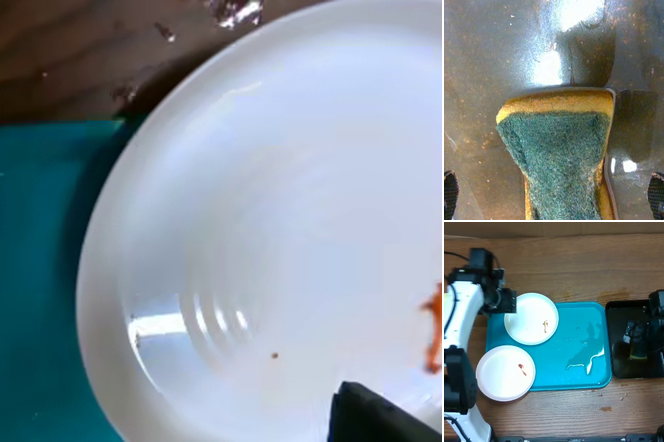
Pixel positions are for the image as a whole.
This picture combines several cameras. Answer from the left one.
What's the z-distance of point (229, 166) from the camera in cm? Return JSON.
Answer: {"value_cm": 17.9}
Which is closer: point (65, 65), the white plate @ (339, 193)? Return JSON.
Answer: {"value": "point (65, 65)"}
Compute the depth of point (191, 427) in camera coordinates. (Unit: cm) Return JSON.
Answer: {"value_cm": 19.5}
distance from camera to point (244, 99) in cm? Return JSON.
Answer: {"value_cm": 17.1}
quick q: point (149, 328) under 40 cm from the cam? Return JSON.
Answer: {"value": true}
